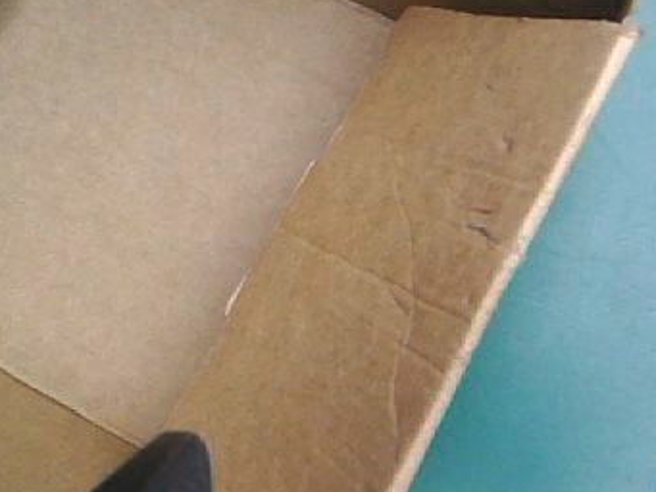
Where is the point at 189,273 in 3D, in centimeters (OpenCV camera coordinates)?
(-4.6, 0.9, 32.3)

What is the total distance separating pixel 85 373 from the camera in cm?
32.5

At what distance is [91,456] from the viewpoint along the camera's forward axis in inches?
11.76

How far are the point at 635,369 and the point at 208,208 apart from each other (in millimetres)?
153

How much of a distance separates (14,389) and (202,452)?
0.22 meters

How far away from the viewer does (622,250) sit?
1.034 feet

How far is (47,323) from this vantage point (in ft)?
1.08

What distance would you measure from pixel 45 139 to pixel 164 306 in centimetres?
7.1

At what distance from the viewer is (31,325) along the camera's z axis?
33.0cm

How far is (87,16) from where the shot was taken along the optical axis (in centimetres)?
33.8

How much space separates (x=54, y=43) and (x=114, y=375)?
0.380ft

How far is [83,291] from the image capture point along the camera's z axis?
328 millimetres

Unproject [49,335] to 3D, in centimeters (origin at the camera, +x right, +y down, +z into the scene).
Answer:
(-9.2, 3.0, 32.8)

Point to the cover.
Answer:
[397, 260]

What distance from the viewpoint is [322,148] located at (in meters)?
0.32
